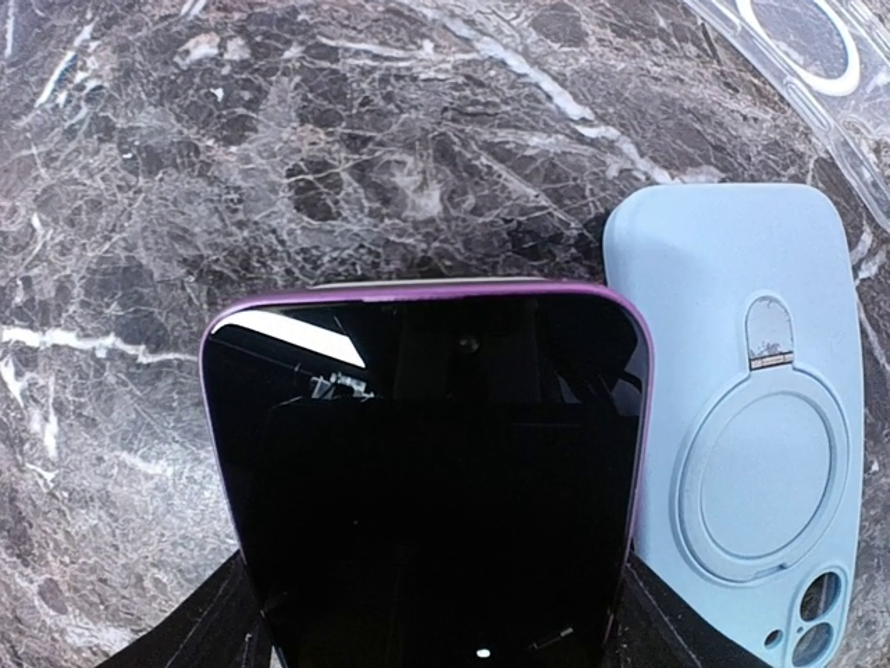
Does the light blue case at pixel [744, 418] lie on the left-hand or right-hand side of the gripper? Right, I think.
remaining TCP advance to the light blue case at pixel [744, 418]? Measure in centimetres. 1.7 centimeters.
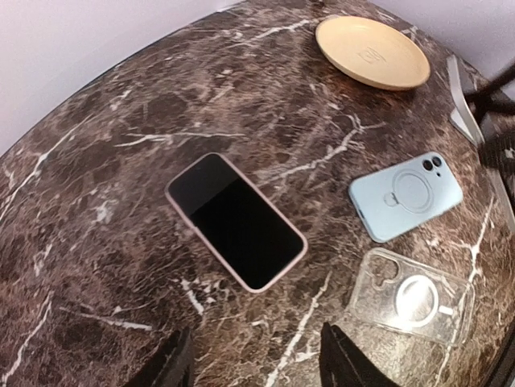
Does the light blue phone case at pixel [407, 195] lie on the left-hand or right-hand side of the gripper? Right, I think.
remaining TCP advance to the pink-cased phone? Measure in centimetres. 17.5 centimeters.
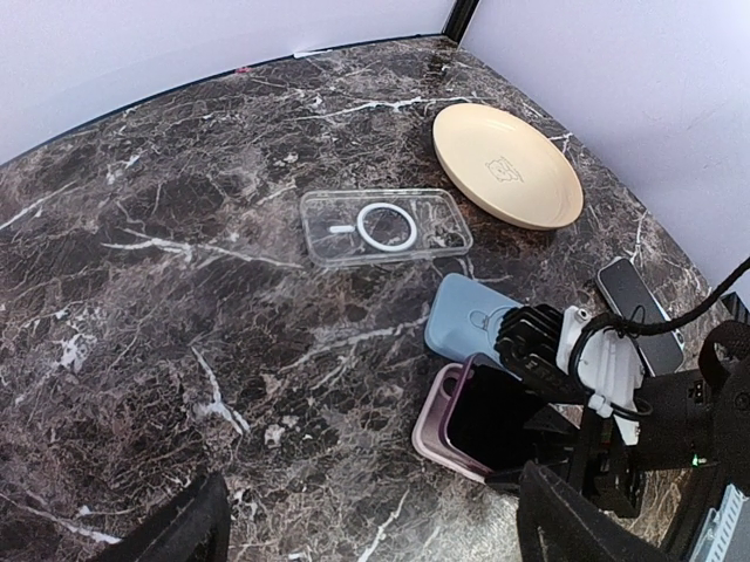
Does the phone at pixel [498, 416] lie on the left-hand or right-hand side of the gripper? Right, I think.
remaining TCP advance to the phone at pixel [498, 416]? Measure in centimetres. 13.4 centimeters.
